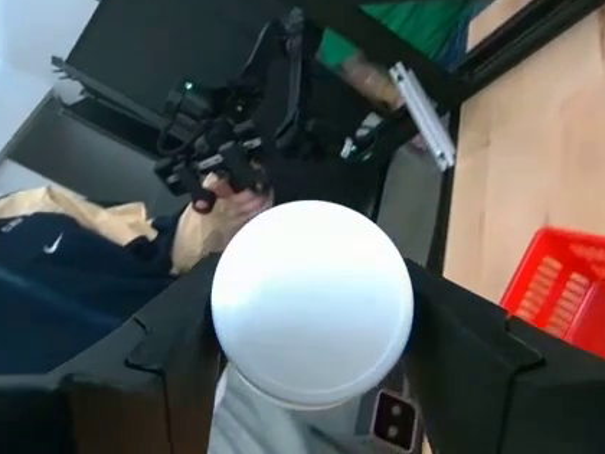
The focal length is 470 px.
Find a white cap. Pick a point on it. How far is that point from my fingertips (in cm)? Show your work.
Where the fingertips would meet: at (314, 275), depth: about 10.9 cm
White cap: at (313, 297), depth: about 8.0 cm
Forward = object depth - fingertip depth = 8.0 - 10.9 = -2.9 cm
Right of the fingertips: about -0.3 cm
Down from the fingertips: about -0.1 cm
Distance = sqrt(forward^2 + right^2 + down^2) = sqrt((-2.9)^2 + (-0.3)^2 + (-0.1)^2) = 2.9 cm
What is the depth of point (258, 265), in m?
0.083
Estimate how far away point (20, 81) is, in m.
3.101
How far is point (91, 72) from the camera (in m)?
2.330
